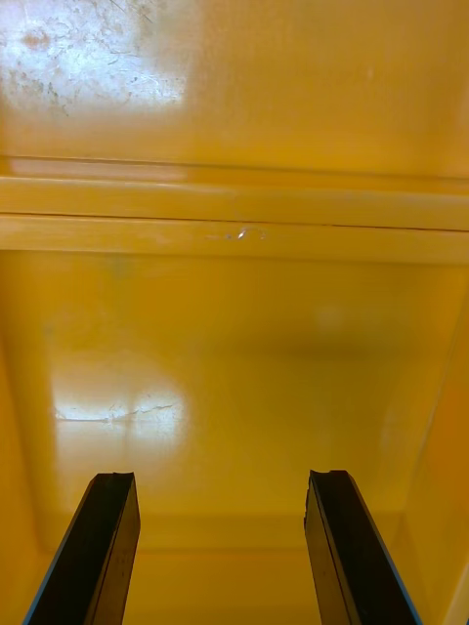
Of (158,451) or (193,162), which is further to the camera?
(158,451)

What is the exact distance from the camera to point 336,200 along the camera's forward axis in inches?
6.23

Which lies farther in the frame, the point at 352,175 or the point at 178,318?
the point at 178,318

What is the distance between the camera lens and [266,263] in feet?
0.768

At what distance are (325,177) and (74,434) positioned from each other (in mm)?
242

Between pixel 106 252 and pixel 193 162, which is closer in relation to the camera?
pixel 106 252

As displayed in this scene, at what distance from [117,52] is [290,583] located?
389 mm

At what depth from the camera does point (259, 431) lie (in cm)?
28.0

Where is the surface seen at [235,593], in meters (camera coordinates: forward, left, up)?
(0.303, -0.009, -0.232)

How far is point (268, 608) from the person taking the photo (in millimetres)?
295

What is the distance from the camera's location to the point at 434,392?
0.273 meters

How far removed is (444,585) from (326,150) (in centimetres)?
30.5

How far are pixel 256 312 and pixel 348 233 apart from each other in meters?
0.095

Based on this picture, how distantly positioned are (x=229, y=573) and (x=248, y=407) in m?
0.155

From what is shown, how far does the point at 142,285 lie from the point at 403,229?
148 millimetres

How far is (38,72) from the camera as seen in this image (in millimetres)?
194

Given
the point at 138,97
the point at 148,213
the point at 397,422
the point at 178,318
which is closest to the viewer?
the point at 148,213

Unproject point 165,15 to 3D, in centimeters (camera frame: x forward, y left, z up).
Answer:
(18.7, 2.9, 14.2)

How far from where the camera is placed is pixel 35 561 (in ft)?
1.012

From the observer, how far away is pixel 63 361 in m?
0.254

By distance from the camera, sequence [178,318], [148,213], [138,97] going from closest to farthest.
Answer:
[148,213], [138,97], [178,318]

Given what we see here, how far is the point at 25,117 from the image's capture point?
0.201 metres

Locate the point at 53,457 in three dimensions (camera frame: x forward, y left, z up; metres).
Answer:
(0.283, 0.128, -0.115)
